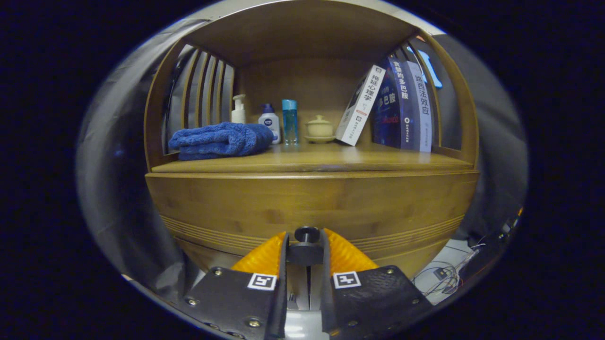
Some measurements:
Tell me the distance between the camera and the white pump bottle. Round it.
39 cm

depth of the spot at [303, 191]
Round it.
15 cm

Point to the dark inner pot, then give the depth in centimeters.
I can't spot any dark inner pot.

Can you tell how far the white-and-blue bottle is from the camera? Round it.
40 cm

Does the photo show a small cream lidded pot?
yes

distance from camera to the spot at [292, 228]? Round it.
16 cm

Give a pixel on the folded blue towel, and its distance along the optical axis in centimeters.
[221, 140], 20 cm

